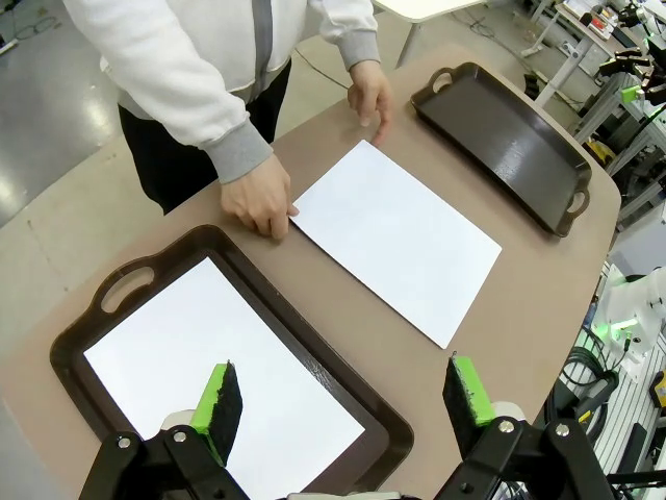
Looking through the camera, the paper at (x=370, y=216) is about 560 mm away.
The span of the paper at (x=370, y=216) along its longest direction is 296 mm.
